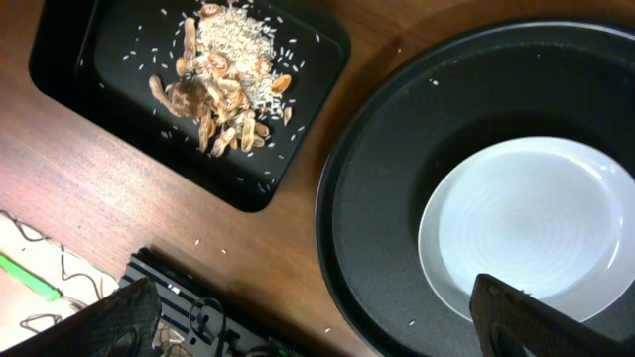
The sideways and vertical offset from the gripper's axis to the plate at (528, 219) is 19.3 cm to the right and 9.0 cm down.
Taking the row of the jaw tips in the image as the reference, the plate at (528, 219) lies above it.
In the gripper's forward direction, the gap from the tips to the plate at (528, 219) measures 17.7 cm.
